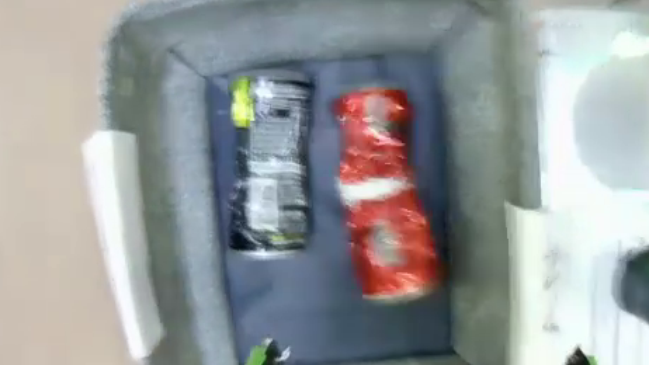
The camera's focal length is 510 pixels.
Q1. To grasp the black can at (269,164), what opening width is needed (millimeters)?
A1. roughly 42 mm

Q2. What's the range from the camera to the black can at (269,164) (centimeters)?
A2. Depth: 29.7 cm.

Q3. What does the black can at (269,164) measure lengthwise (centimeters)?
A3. I'd put the black can at (269,164) at 10.5 cm.

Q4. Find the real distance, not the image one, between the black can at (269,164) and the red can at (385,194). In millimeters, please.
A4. 72 mm or so.

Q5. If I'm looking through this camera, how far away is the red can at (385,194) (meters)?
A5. I'd say 0.301 m.

